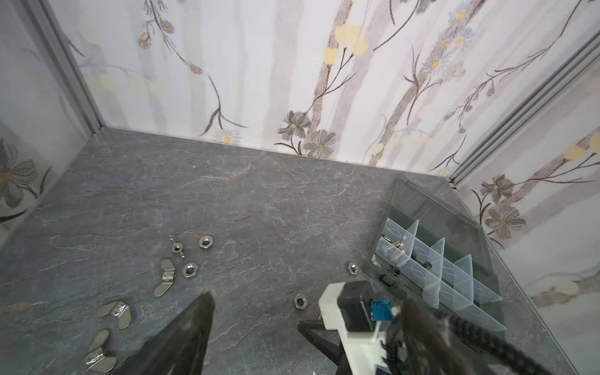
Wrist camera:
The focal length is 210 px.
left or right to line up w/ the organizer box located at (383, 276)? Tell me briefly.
My answer: right.
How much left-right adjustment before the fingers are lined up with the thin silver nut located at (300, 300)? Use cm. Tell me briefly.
Something like 1 cm left.
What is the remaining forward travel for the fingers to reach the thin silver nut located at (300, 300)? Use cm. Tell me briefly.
About 20 cm along the axis.
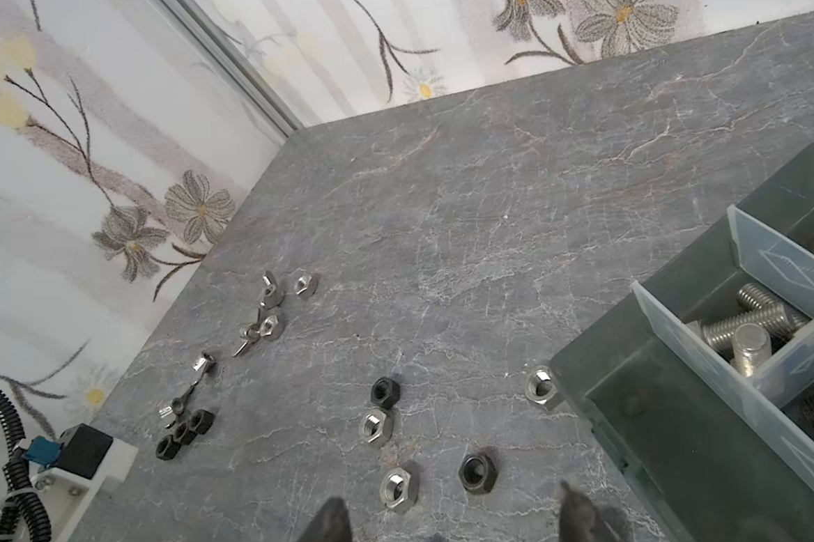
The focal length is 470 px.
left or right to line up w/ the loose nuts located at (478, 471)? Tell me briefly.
My answer: right.
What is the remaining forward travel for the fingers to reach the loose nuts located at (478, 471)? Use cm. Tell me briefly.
About 15 cm along the axis.
